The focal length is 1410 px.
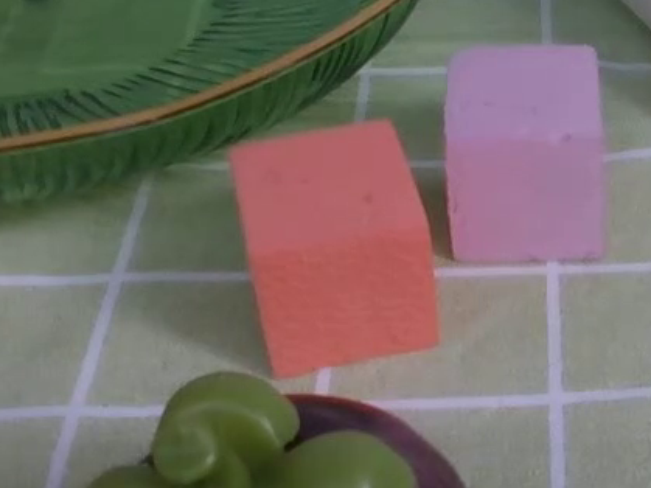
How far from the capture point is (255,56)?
38.1 cm

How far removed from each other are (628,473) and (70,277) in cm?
13.4

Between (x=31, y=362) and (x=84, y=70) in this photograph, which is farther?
(x=84, y=70)

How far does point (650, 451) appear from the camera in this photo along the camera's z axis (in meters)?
0.270

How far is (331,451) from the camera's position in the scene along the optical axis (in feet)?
0.667

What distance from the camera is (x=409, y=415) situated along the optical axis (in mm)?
285

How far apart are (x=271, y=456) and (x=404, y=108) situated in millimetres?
173

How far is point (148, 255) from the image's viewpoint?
0.330 metres

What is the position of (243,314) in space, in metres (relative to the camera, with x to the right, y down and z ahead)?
(-0.017, 0.015, 0.313)

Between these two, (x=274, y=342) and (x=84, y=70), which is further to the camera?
(x=84, y=70)

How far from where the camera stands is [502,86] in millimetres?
303

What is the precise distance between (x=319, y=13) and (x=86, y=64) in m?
0.061

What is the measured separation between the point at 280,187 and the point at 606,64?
11.8 cm

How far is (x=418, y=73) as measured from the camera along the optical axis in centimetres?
37.3

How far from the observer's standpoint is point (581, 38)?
14.79 inches

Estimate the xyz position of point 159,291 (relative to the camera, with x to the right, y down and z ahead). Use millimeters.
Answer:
(-35, 10, 322)

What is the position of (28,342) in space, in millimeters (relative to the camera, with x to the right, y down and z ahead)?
(-61, 21, 315)

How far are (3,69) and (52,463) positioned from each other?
13.6cm

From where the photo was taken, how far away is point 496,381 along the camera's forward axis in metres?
0.289
